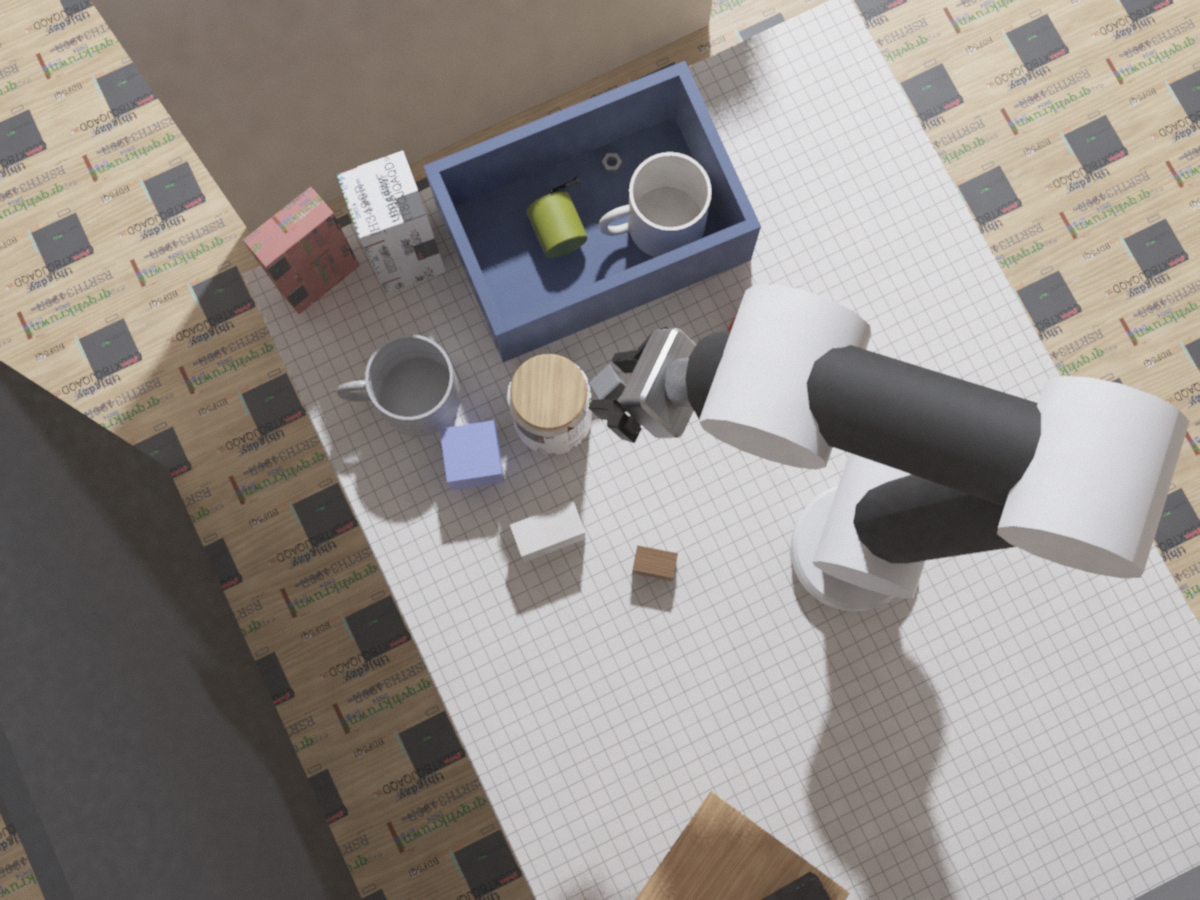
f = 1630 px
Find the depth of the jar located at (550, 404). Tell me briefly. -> About 1.66m.
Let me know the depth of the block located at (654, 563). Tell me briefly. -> Somewhere near 1.73m.
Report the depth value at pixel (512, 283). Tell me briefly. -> It's roughly 1.82m from the lens.
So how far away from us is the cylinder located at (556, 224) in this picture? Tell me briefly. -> I'd estimate 1.78m.
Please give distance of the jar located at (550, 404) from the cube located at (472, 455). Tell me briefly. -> Best guess: 0.12m.
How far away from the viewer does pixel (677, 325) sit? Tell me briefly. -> Around 1.81m.
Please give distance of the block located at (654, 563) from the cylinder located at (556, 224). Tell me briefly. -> About 0.38m.
